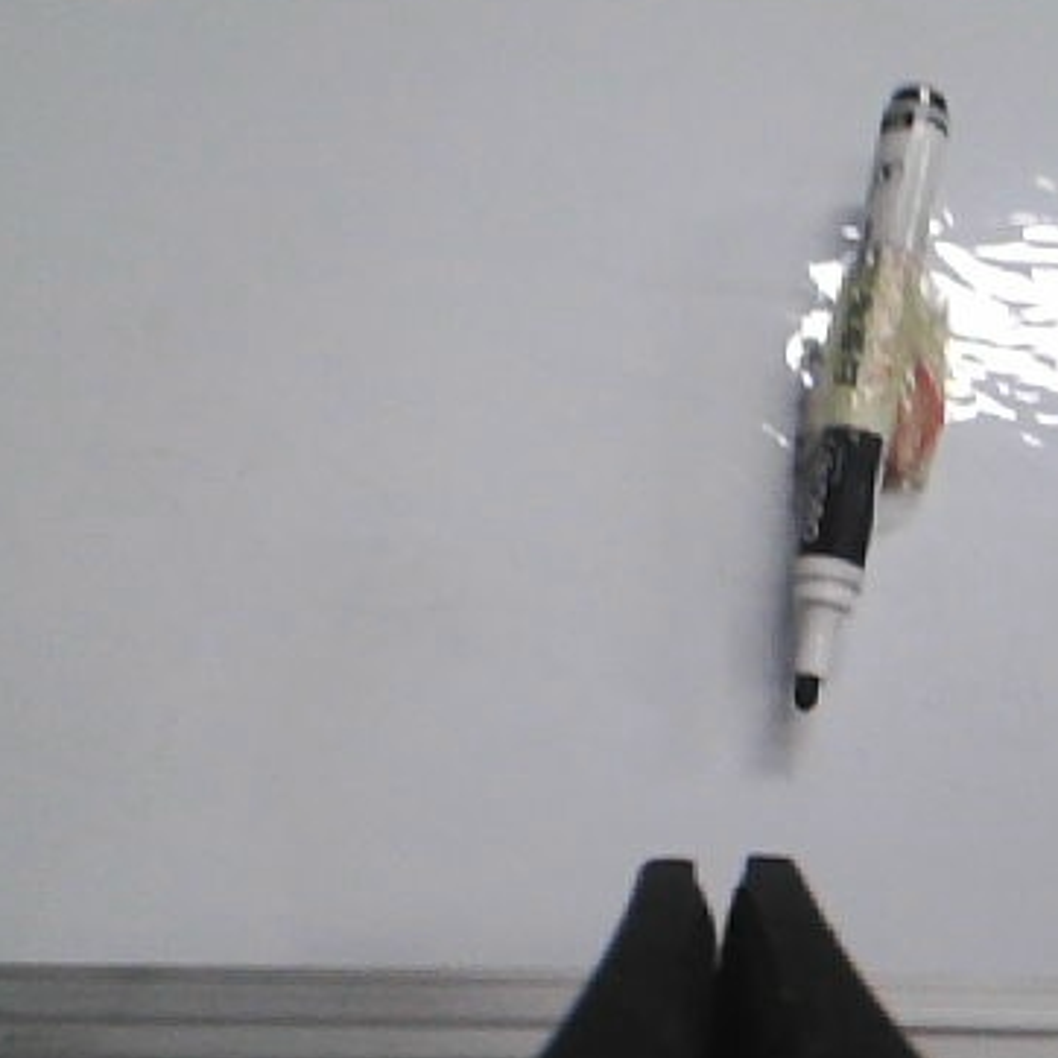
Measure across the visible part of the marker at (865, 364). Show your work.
Actual span ≈ 12.9 cm
Opposite edges: (795, 656), (932, 87)
Apparent span = sqrt((932 - 795)^2 + (656 - 87)^2) = 585 px
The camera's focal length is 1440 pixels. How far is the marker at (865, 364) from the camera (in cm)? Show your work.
Depth = focal length * actual span / apparent span = 1440 * 12.9 / 585 = 31.8 cm
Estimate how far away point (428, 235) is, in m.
0.335
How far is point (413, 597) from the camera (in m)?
0.306
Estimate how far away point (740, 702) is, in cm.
30.0
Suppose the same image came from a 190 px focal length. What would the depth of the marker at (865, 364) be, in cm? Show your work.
Depth = focal length * actual span / apparent span = 190 * 12.9 / 585 = 4.2 cm
